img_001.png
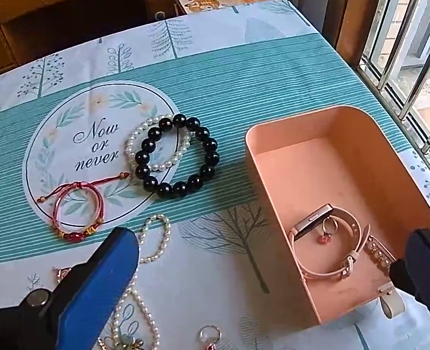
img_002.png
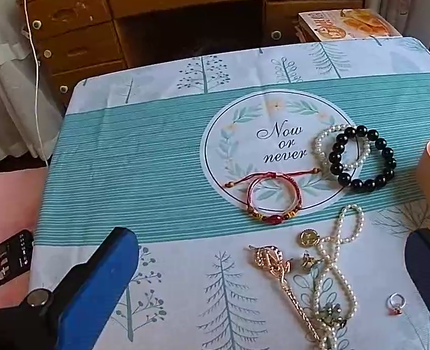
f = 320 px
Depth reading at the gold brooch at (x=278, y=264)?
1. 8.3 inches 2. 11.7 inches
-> 2.
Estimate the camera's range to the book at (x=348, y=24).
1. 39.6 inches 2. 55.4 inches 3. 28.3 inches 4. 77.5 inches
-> 3.
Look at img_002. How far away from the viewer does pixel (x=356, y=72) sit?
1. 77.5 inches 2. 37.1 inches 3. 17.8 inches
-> 3.
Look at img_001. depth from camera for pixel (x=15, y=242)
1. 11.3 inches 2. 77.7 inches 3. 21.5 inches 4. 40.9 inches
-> 1.
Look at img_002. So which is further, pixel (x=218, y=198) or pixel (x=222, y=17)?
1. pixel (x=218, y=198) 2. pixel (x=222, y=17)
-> 2.
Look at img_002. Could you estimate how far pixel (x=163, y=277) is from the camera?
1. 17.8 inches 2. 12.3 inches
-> 2.
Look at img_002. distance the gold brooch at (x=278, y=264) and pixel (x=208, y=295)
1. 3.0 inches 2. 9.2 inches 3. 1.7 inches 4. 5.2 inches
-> 1.
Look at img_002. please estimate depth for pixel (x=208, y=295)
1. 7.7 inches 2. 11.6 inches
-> 2.
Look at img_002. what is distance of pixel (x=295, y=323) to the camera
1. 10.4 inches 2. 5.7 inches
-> 1.
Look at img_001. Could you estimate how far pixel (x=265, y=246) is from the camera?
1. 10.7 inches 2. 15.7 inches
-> 1.
